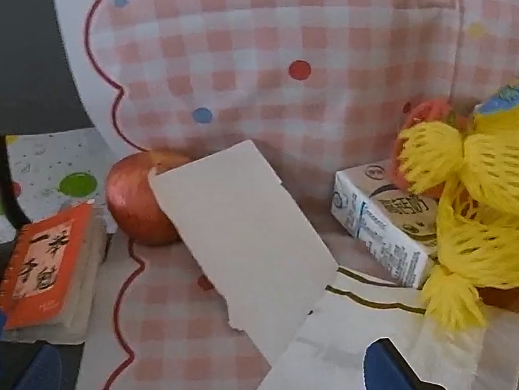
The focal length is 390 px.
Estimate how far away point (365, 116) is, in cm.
25.5
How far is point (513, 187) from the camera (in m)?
0.168
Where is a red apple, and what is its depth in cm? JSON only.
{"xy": [139, 205], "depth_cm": 26.9}
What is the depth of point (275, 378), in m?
0.207
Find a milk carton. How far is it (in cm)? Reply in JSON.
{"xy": [387, 221], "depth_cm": 23.6}
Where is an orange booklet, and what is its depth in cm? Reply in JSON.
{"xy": [49, 265], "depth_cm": 25.2}
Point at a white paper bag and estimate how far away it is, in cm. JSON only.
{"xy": [329, 374], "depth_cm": 19.5}
